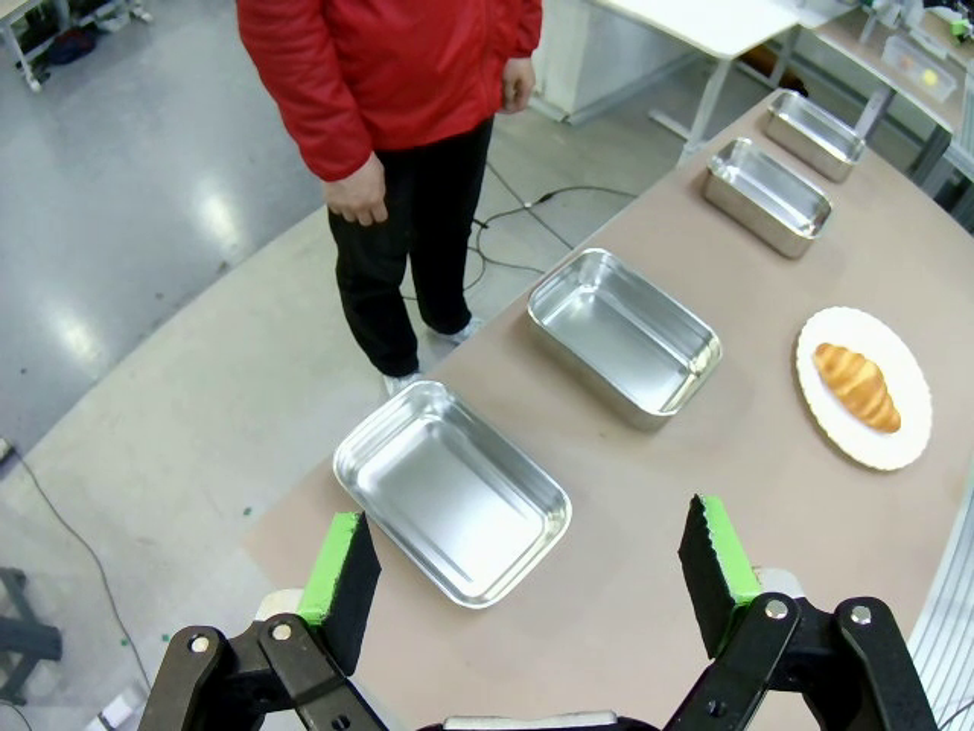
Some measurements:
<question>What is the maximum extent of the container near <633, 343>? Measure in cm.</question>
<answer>Roughly 19.0 cm</answer>
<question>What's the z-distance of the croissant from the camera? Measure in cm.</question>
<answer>Roughly 53.2 cm</answer>
